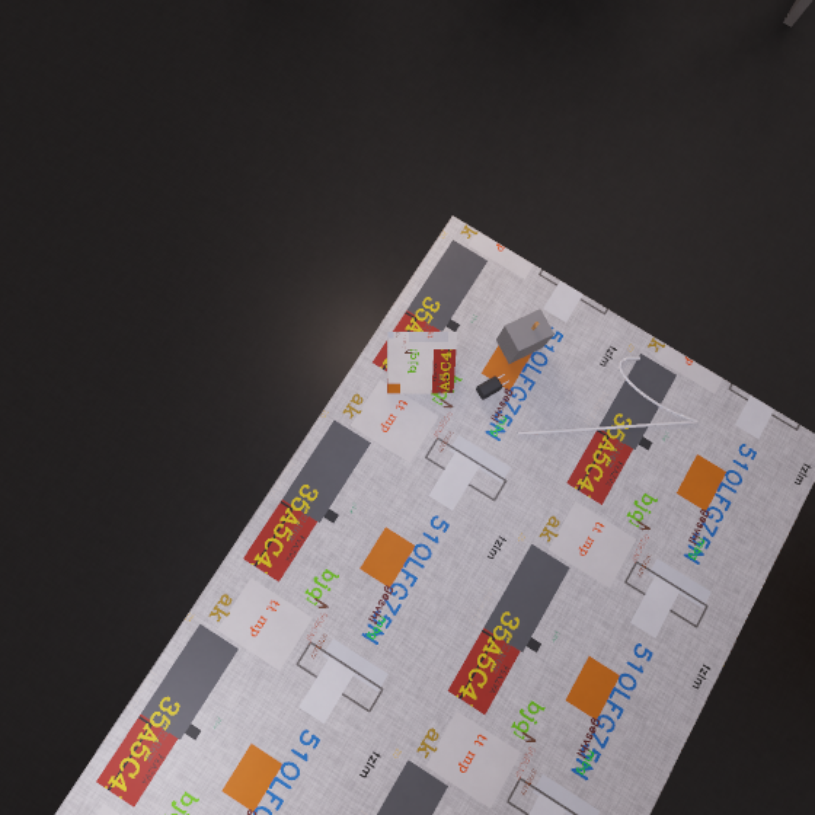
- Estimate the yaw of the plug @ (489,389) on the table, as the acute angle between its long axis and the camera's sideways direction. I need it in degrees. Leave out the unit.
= 31
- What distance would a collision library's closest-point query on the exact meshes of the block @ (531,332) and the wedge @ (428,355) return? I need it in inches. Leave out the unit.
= 2.9
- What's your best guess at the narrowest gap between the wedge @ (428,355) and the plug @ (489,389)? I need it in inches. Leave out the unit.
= 1.4
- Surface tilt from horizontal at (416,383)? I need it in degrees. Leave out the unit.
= 43
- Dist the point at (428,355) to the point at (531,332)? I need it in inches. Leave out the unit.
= 6.4
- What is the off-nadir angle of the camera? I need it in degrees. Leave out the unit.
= 12
